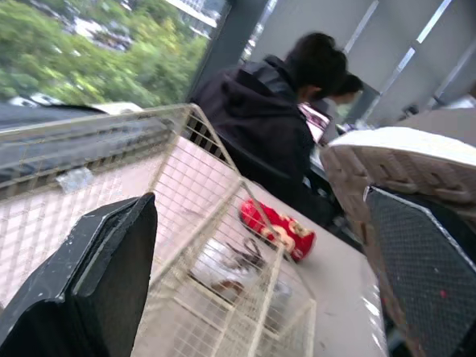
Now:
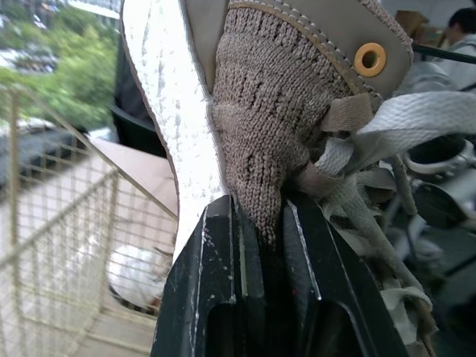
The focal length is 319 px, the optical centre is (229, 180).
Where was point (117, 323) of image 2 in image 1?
[187, 293]
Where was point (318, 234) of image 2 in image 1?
on the gripper
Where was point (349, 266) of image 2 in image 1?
on the gripper
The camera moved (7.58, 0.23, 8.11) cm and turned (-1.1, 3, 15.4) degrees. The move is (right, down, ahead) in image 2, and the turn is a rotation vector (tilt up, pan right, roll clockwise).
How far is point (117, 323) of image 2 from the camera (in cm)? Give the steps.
Same point in image 1: (187, 293)
Lens distortion: small
Without the rotation = (187, 293) rotated by (1.1, -3, -15.4) degrees = (201, 296)
Shift in x = 201 − 117 = 84 px
Pixels from centre = 201 − 229 = -28 px
Depth = (focal length × move right − pixels from centre × move ahead) / shift = (319 × 7.58 − (-28) × 8.11) / 84 = (2418.02 − (-227.08)) / 84 = 2645.1 / 84 = 31.5 cm
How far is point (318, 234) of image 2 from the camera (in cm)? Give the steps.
Same point in image 1: it moves with the camera, so can't triangulate
Depth by eye ≈ 6.9 cm
